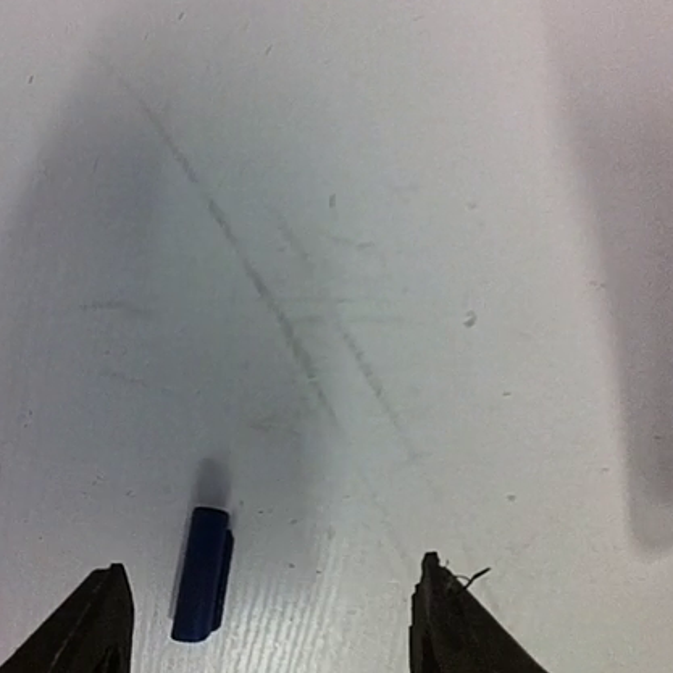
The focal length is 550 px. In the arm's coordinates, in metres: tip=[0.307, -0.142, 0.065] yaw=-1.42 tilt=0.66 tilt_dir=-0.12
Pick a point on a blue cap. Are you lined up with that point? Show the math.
Blue cap: pixel (202, 575)
Spot straight below the gripper: (235, 524)
Error right in the picture ≈ -0.010 m
Error up in the picture ≈ -0.015 m
Picture right, in the arm's axes = (cos(yaw), sin(yaw)) = (cos(-1.42), sin(-1.42)) = (0.150, -0.989)
Picture up, in the arm's axes = (-sin(yaw), cos(yaw)) = (0.989, 0.150)
Move = error right × picture right + error up × picture up = -0.010 × (0.150, -0.989) + (-0.015) × (0.989, 0.150) = (-0.016, 0.008) m
Target = tip + move = (0.307, -0.142) + (-0.016, 0.008) = (0.291, -0.134) m
Length of the move = √((-0.016)² + 0.008²) = 0.018 m
Lined up (within 0.02 m)? 0.018 < 0.02, so yes
